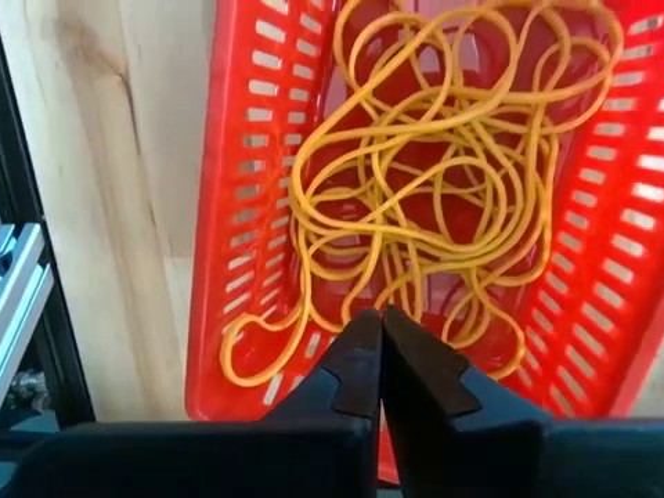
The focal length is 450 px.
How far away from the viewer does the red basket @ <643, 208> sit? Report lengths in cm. 10.8cm.
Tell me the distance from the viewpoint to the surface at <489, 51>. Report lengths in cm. 13.7cm.
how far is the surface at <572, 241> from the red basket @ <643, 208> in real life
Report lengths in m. 0.030m.
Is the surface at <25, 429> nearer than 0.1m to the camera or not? No.
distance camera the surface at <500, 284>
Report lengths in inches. 6.1in.
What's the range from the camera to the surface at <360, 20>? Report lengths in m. 0.143m.
